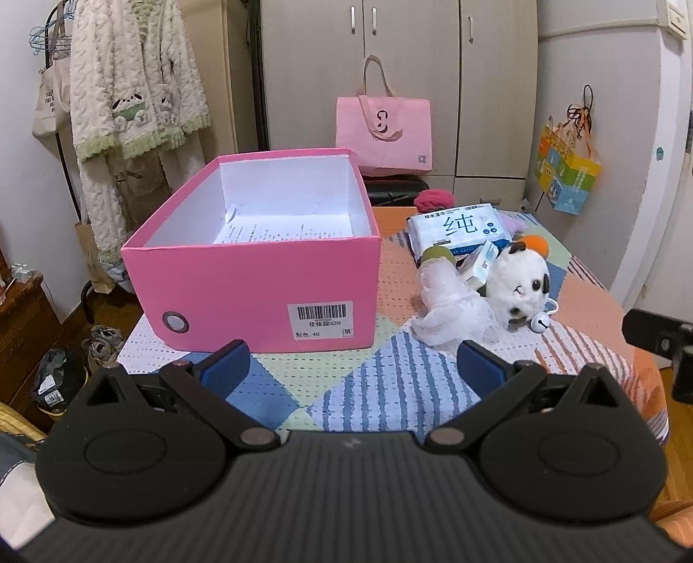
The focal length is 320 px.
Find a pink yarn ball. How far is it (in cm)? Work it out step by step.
Pixel: (432, 200)
Endpoints: (414, 203), (453, 195)
Apparent span = sqrt((453 - 414)^2 + (203 - 195)^2) = 40 px
Real span ≈ 5.8 cm
Depth = focal length * real span / apparent span = 320 * 5.8 / 40 = 46.4 cm
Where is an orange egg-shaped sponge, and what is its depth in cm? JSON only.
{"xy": [532, 239], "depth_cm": 37.5}
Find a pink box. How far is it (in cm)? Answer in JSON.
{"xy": [263, 251], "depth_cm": 21.4}
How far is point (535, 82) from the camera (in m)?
0.977
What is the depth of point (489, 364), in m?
0.106
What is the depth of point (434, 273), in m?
0.278
